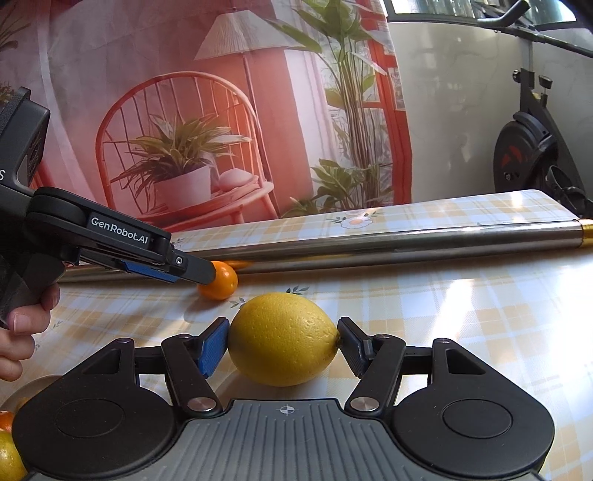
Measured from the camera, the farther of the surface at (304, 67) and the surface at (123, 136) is the surface at (304, 67).
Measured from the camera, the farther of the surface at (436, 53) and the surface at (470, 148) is the surface at (470, 148).
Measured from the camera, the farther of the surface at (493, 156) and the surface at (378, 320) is the surface at (493, 156).
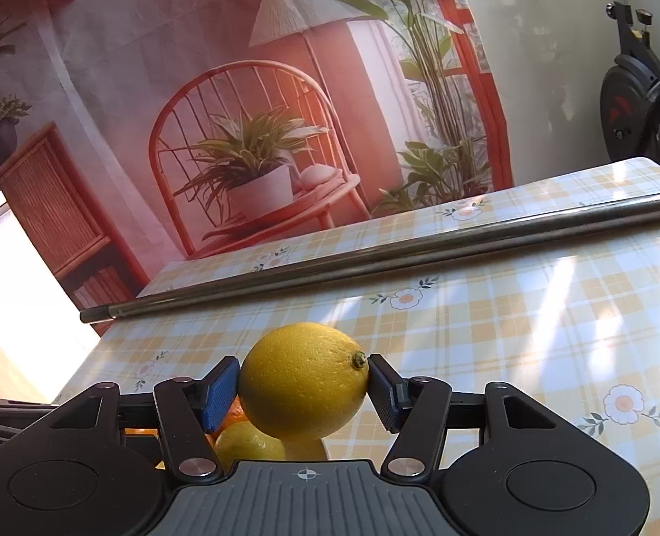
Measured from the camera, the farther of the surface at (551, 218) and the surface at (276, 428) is the surface at (551, 218).
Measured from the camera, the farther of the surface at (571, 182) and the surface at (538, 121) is the surface at (538, 121).
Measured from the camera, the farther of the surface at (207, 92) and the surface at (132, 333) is the surface at (207, 92).
